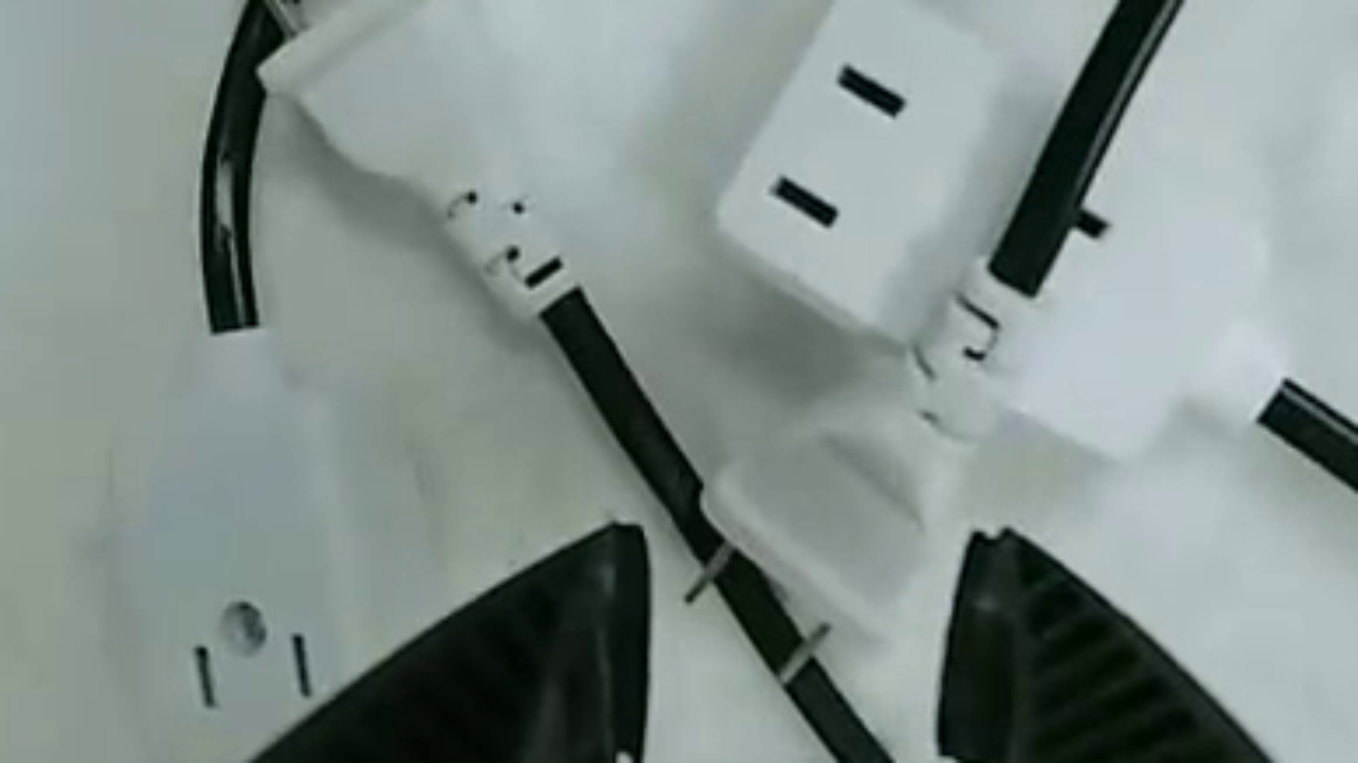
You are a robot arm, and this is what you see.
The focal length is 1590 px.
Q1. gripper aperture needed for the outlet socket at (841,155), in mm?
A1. 23 millimetres

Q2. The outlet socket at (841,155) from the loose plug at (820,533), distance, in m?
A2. 0.039 metres

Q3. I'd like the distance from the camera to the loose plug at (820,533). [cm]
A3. 16.3 centimetres

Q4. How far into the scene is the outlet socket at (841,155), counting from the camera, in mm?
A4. 152 millimetres

